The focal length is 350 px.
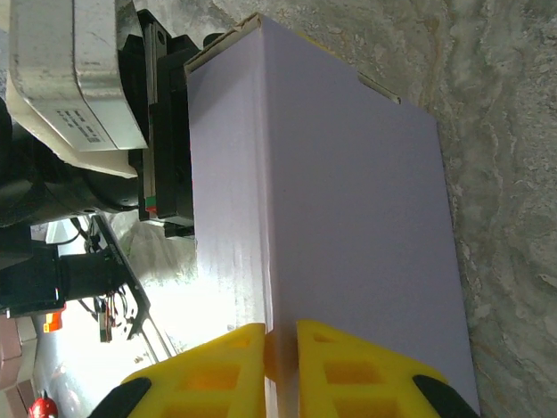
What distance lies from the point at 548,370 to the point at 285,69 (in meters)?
0.183

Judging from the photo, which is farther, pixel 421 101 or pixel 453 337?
pixel 421 101

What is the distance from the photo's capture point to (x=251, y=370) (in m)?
0.067

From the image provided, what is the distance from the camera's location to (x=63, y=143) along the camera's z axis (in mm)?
116

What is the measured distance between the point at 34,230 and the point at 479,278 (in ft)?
2.705

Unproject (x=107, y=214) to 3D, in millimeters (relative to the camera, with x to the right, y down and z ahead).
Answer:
(-258, 8, 522)

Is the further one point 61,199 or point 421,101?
point 421,101

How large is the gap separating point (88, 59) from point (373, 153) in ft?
0.338

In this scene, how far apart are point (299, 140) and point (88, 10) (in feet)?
0.214

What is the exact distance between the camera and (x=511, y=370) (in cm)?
17.5

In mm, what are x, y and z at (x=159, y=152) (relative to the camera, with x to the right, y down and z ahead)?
(-47, -22, 137)

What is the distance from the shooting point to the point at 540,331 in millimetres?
166

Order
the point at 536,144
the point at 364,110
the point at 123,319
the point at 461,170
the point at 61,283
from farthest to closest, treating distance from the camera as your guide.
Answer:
the point at 123,319, the point at 61,283, the point at 461,170, the point at 536,144, the point at 364,110

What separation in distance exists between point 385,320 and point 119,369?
48.6 centimetres

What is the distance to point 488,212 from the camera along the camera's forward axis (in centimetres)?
18.2

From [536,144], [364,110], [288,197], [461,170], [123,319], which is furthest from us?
[123,319]

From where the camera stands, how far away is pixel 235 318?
104 millimetres

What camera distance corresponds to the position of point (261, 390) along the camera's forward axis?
0.066 metres

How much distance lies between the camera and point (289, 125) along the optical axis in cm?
10.7

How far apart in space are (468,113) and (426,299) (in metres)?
0.105

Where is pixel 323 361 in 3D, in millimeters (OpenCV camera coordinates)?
(9, 31, 70)

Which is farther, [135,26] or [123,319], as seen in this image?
[123,319]

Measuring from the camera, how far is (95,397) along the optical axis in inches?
21.84
